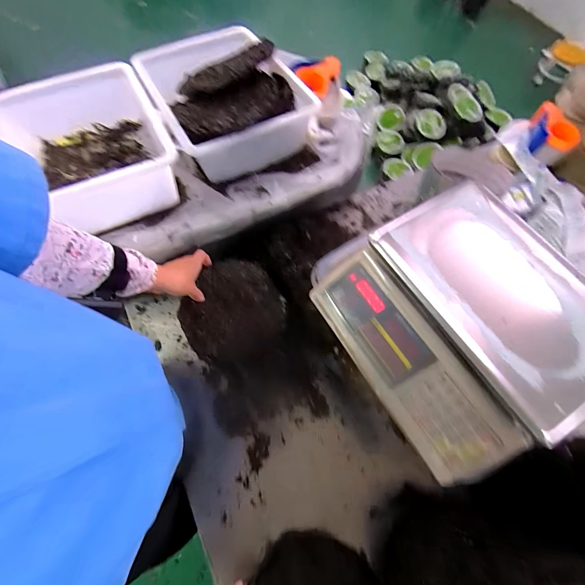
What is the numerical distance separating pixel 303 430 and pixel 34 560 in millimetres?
471

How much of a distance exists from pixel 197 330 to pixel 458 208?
499 millimetres

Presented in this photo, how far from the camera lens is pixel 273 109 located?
0.545m

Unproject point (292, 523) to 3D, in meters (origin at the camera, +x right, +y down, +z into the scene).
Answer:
(0.000, 0.423, 0.531)

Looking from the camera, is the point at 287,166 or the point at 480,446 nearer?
the point at 480,446

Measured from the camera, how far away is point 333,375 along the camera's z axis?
2.050 ft

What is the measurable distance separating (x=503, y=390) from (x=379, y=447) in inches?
11.97

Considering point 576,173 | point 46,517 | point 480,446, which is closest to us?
point 46,517

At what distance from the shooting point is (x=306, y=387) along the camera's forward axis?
1.998ft

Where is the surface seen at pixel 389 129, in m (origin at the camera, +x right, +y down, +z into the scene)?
(0.593, -1.004, 1.781)

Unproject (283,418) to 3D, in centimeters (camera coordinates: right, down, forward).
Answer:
(-1.9, 25.6, 58.7)

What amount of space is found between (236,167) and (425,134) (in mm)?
1583

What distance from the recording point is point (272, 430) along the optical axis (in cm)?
57.8

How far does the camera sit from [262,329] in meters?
0.586

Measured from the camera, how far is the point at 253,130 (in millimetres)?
536

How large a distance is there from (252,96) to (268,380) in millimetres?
559

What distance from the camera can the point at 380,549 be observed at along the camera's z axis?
512 millimetres

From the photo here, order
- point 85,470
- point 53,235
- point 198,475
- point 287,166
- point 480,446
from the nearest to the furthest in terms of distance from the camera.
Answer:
point 85,470 < point 53,235 < point 480,446 < point 198,475 < point 287,166

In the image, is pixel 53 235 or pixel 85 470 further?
pixel 53 235

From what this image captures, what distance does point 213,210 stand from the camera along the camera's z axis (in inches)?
22.72

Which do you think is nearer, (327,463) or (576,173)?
(327,463)

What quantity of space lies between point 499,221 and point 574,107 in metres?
0.803

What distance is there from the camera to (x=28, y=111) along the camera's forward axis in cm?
59.5
